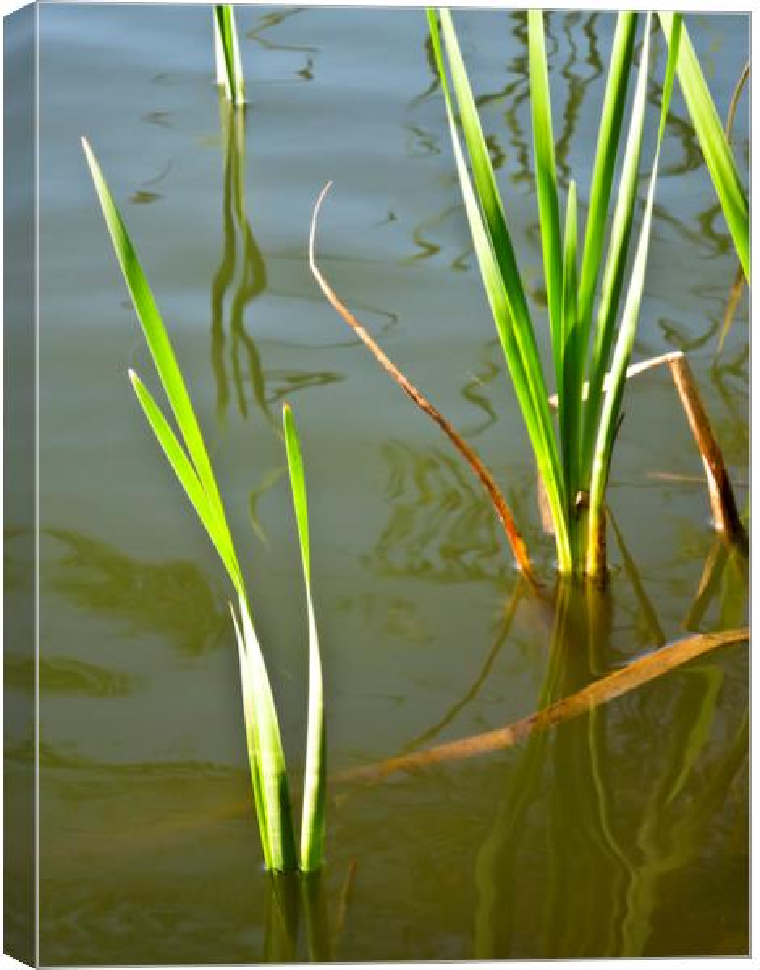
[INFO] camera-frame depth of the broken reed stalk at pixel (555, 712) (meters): 1.5
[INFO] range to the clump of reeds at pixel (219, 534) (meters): 1.3
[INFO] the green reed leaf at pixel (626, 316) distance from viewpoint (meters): 1.5
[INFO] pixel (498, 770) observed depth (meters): 1.5
